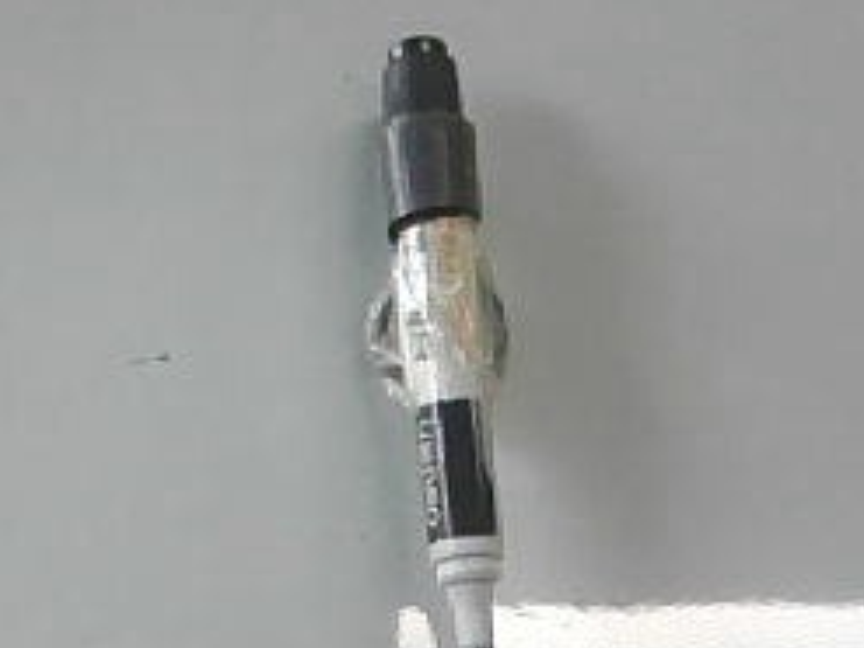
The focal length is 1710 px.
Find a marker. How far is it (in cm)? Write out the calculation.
Pixel: (449, 331)
Endpoints: (442, 43), (442, 593)
Size in the image = 593 - 43 = 550 px
Real size ~ 11.6 cm
Distance = focal length * real size / size in the image = 1710 * 11.6 / 550 = 36.1 cm
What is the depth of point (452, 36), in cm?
38.1
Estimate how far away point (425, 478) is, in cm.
36.7
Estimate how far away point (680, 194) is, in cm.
37.4
